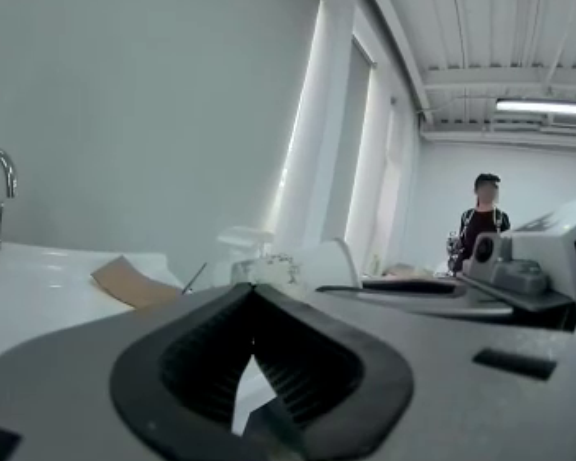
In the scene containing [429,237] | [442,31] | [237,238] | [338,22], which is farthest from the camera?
[429,237]

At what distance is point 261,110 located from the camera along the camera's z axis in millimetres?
1126

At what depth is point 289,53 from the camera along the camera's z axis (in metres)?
1.168

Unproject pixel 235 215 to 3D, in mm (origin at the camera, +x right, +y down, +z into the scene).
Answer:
(-253, -67, 1178)

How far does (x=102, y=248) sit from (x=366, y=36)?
2457 mm

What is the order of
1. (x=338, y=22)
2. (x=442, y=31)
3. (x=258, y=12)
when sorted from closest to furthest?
(x=258, y=12)
(x=338, y=22)
(x=442, y=31)

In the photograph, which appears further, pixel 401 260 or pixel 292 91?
pixel 401 260

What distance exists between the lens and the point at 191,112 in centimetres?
81.9

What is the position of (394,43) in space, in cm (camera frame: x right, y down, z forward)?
(122.5, -189.7, 206.5)

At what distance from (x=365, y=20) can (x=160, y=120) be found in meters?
1.891

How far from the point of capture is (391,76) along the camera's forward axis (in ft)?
7.430

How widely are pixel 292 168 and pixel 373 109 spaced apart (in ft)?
4.636

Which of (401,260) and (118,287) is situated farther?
(401,260)

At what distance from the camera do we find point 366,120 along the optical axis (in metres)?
2.244

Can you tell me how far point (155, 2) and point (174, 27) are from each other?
11.9 cm

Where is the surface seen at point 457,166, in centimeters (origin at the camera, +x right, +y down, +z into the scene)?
(254.3, -81.9, 329.8)

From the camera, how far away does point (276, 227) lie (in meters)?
1.488

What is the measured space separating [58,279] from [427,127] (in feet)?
14.343

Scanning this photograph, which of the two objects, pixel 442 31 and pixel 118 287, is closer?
pixel 118 287

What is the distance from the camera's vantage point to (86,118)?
53.4 cm

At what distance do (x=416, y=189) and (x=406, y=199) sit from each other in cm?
39.7

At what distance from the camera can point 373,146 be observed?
2.256m

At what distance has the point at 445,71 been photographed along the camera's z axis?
242.3 cm
